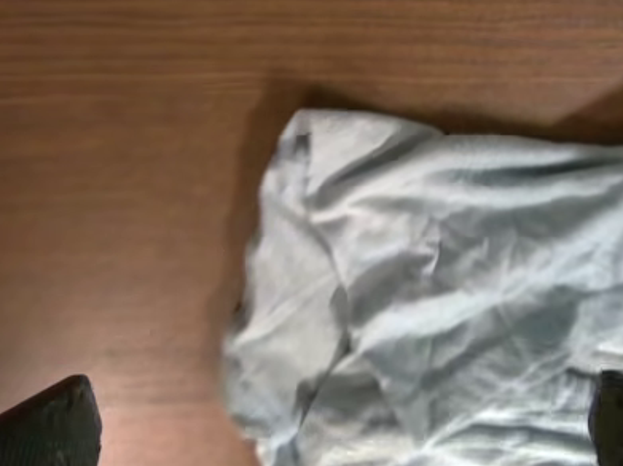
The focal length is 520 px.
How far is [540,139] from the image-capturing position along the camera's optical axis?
0.232 m

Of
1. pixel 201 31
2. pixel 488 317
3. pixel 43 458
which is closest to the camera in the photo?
pixel 43 458

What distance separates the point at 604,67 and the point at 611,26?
0.018m

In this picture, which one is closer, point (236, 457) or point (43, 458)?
point (43, 458)

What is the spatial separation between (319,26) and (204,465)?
24.4 centimetres

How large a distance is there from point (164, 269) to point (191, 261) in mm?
14

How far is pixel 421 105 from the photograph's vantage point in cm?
22.9

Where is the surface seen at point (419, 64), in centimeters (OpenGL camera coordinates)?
(4.8, 7.5, -22.3)

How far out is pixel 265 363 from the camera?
26.1 cm

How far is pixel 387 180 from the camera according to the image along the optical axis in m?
0.228

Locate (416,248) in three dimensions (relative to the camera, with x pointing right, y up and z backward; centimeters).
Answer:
(5.0, -0.7, -24.2)

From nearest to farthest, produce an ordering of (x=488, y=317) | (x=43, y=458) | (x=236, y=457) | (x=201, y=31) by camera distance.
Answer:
(x=43, y=458) → (x=201, y=31) → (x=488, y=317) → (x=236, y=457)

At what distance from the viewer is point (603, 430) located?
0.089 metres

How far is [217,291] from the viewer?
0.867 ft

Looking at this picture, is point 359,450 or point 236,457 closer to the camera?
point 359,450

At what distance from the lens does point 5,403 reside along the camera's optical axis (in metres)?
0.290

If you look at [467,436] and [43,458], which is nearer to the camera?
[43,458]

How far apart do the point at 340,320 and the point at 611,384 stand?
179 millimetres

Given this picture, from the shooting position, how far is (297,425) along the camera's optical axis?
10.60 inches

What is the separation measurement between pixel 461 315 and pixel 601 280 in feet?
0.243

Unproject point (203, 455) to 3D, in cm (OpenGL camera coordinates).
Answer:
(-6.0, -12.6, -30.0)

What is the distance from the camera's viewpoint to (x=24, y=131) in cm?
23.9

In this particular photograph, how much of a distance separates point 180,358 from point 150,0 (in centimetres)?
17.4
